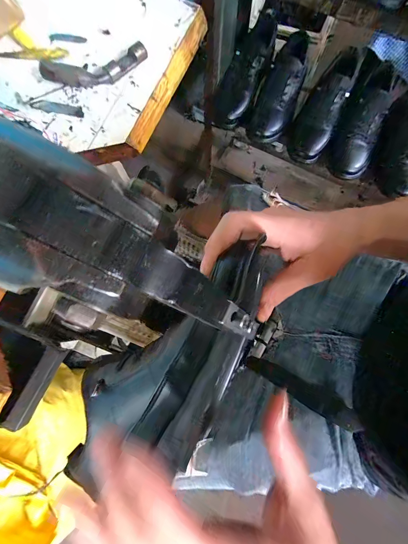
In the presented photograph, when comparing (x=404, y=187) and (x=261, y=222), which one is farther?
(x=404, y=187)

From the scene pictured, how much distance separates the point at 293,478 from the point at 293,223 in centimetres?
17.3

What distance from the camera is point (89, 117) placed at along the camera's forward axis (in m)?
0.393

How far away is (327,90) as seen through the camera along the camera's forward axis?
0.606m

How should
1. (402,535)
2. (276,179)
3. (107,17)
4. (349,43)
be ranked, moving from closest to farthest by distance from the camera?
1. (107,17)
2. (402,535)
3. (349,43)
4. (276,179)

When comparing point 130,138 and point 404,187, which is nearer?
point 130,138

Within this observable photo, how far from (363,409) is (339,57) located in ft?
2.369

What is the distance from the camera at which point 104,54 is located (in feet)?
1.373

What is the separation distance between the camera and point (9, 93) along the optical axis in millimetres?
398

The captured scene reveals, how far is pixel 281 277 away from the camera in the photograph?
0.215m

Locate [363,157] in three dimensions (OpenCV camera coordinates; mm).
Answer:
(388, -278, 616)

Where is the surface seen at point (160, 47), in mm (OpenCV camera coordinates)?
(-71, -365, 412)

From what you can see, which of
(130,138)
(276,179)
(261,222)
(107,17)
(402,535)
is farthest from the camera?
(276,179)

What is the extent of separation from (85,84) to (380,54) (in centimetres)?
61.2

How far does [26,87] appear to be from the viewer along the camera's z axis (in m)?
0.401

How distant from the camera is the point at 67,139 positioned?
0.383 m

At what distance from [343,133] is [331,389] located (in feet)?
1.919

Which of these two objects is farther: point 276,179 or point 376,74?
point 276,179

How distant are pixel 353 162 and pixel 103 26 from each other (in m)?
0.589

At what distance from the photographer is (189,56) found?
1.471 ft

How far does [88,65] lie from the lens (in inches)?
16.28

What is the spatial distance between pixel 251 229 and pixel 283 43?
2.259 ft

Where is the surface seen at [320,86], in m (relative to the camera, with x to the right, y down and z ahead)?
(0.279, -0.444, 0.605)
